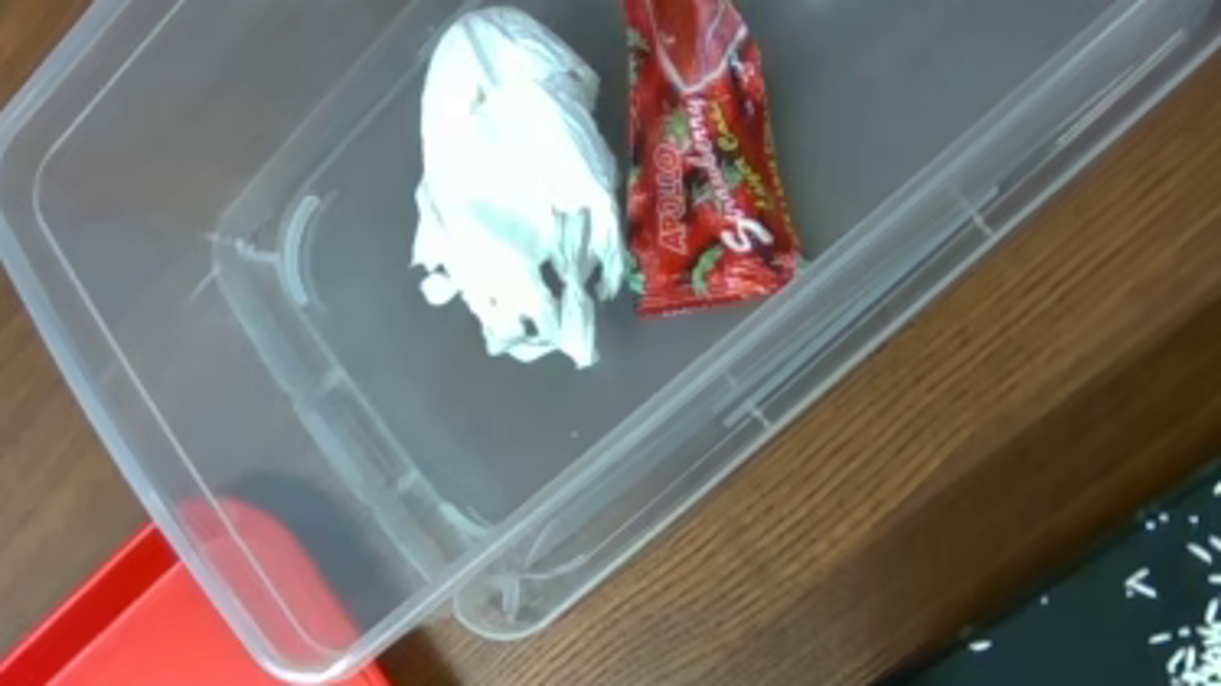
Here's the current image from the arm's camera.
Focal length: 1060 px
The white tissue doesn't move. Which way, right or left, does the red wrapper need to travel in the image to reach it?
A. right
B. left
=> B.
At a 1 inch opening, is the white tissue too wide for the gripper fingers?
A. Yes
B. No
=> A.
